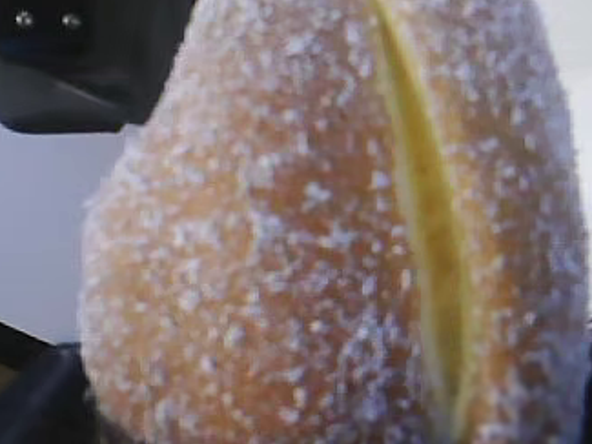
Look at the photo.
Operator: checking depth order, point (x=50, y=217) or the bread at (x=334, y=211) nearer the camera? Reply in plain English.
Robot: For point (x=50, y=217) versus the bread at (x=334, y=211), closer to the camera is the bread at (x=334, y=211).
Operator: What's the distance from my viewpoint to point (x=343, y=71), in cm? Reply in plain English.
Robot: Measured from the camera, point (x=343, y=71) is 8.0 centimetres away.
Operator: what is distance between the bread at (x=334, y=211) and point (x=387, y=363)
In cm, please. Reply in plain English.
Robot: Between the bread at (x=334, y=211) and point (x=387, y=363), the distance is 1.5 centimetres.
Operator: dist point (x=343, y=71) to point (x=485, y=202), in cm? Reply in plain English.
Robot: A string stretched from point (x=343, y=71) to point (x=485, y=202) would measure 1.8 centimetres.
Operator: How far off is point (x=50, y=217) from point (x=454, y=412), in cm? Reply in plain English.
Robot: The straight-line distance between point (x=454, y=412) and point (x=50, y=217) is 116.3 centimetres.
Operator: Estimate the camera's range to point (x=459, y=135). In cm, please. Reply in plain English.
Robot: Relative to the camera, point (x=459, y=135) sits at a depth of 8.0 centimetres.
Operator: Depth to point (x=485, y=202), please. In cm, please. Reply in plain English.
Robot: Point (x=485, y=202) lies at roughly 8.0 centimetres from the camera.
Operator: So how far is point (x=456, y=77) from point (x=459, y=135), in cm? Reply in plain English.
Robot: From point (x=456, y=77) to point (x=459, y=135) it is 0.5 centimetres.
